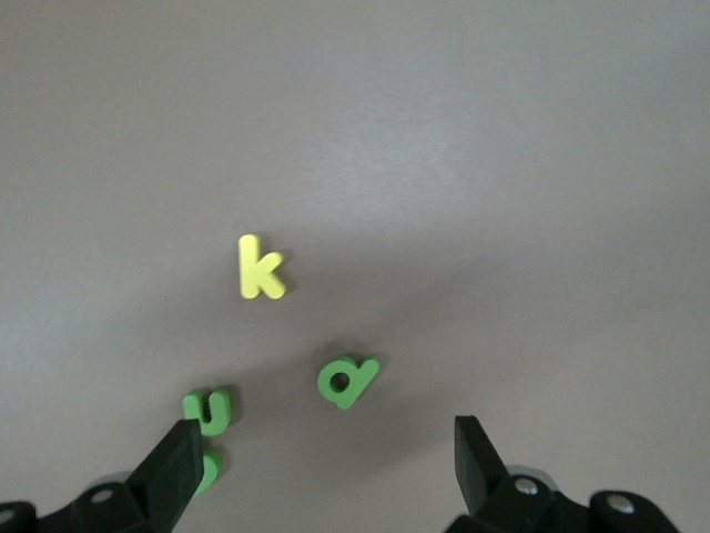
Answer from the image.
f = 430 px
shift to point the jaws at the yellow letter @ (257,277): left 40 millimeters and up 48 millimeters
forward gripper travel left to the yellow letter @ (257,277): 66 millimeters
